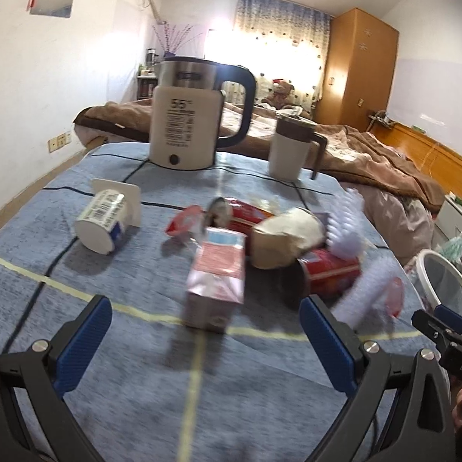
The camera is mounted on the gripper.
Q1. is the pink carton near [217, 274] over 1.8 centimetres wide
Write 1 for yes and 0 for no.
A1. 1

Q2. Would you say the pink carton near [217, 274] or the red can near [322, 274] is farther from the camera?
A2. red can

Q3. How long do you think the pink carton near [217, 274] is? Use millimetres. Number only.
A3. 82

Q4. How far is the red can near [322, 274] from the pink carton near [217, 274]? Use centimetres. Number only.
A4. 9.9

